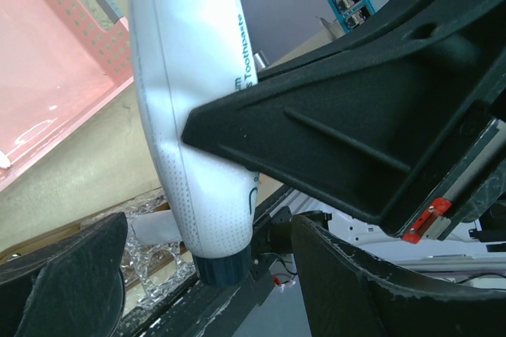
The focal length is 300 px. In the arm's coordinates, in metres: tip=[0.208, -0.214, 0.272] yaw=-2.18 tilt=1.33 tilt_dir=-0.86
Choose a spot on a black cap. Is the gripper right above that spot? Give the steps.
Black cap: at (222, 272)
Where the gripper would land: (208, 219)
Error right in the picture ≈ -0.003 m
Error up in the picture ≈ -0.025 m
Picture right, in the arm's axes = (cos(yaw), sin(yaw)) = (cos(-2.18), sin(-2.18)) = (-0.572, -0.820)
Picture up, in the arm's axes = (-sin(yaw), cos(yaw)) = (0.820, -0.572)
Move = error right × picture right + error up × picture up = -0.003 × (-0.572, -0.820) + (-0.025) × (0.820, -0.572) = (-0.019, 0.017) m
Goal = tip + move = (0.208, -0.214) + (-0.019, 0.017) = (0.189, -0.197) m
Distance to move = √((-0.019)² + 0.017²) = 0.025 m
Lined up (within 0.02 m)? 0.025 ≥ 0.02, so no
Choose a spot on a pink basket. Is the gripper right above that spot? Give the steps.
Pink basket: at (25, 68)
Where the gripper would land: (208, 219)
Error right in the picture ≈ -0.057 m
Error up in the picture ≈ 0.209 m
Picture right, in the arm's axes = (cos(yaw), sin(yaw)) = (cos(-2.18), sin(-2.18)) = (-0.572, -0.820)
Picture up, in the arm's axes = (-sin(yaw), cos(yaw)) = (0.820, -0.572)
Move = error right × picture right + error up × picture up = -0.057 × (-0.572, -0.820) + 0.209 × (0.820, -0.572) = (0.204, -0.073) m
Goal = tip + move = (0.208, -0.214) + (0.204, -0.073) = (0.412, -0.287) m
Distance to move = √(0.204² + (-0.073)²) = 0.217 m
Lined up (within 0.02 m)? 0.217 ≥ 0.02, so no
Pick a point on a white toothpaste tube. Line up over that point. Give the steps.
White toothpaste tube: at (193, 61)
Where the gripper would land: (208, 219)
Error right in the picture ≈ -0.051 m
Error up in the picture ≈ 0.038 m
Picture right, in the arm's axes = (cos(yaw), sin(yaw)) = (cos(-2.18), sin(-2.18)) = (-0.572, -0.820)
Picture up, in the arm's axes = (-sin(yaw), cos(yaw)) = (0.820, -0.572)
Move = error right × picture right + error up × picture up = -0.051 × (-0.572, -0.820) + 0.038 × (0.820, -0.572) = (0.060, 0.020) m
Goal = tip + move = (0.208, -0.214) + (0.060, 0.020) = (0.268, -0.194) m
Distance to move = √(0.060² + 0.020²) = 0.063 m
Already lined up (within 0.02 m)? 0.063 ≥ 0.02, so no
